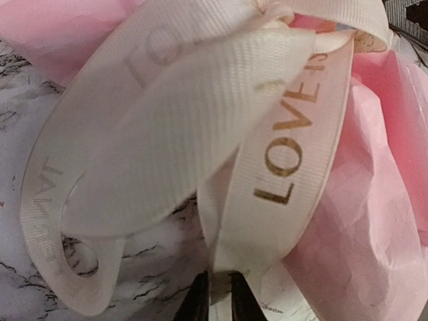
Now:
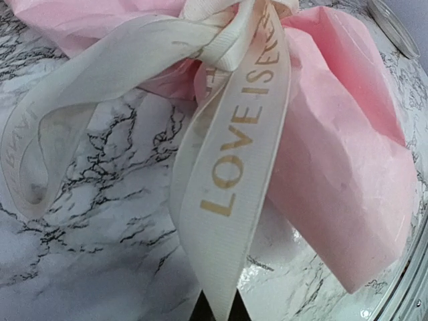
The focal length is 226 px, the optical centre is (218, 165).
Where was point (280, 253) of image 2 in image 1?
[290, 297]
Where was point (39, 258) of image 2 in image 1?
[46, 312]
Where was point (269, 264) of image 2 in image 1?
[279, 308]
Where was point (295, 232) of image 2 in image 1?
hidden
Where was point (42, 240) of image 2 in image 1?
[48, 296]
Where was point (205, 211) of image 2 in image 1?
moved
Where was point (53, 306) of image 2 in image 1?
out of view
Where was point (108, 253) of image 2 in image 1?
[120, 310]
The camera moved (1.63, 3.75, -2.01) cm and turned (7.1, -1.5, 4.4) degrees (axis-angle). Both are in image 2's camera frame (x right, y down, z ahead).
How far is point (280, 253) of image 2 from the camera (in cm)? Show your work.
In image 1: (290, 297)
Lens distortion: too large to triangulate
Estimated depth ≈ 12.5 cm
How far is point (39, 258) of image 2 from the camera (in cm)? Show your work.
In image 1: (46, 312)
Lens distortion: too large to triangulate
Estimated depth ≈ 8.2 cm
